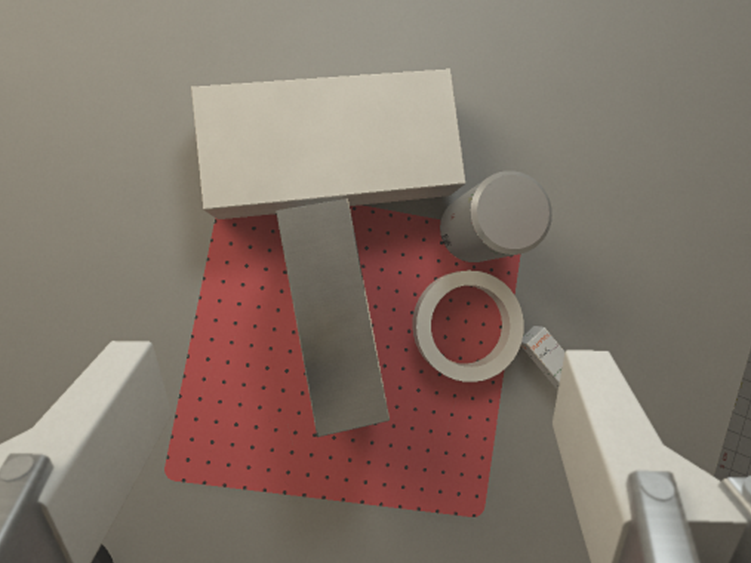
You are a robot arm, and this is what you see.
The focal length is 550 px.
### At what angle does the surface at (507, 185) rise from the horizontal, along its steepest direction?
0 deg

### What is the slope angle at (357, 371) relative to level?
0 deg

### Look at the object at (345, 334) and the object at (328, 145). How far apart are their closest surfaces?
0.9 cm

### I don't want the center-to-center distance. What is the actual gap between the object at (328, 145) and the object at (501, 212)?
0.7 cm

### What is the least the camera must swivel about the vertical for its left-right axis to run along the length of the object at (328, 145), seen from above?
7 deg

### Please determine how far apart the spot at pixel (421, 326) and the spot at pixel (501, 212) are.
14.2 cm

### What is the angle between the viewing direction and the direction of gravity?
5 deg

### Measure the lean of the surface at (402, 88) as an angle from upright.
90 deg

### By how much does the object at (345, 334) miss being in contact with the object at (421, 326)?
4.5 cm

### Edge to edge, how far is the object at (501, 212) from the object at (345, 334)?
9.0 cm

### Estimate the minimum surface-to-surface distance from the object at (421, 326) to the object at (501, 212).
0.9 cm

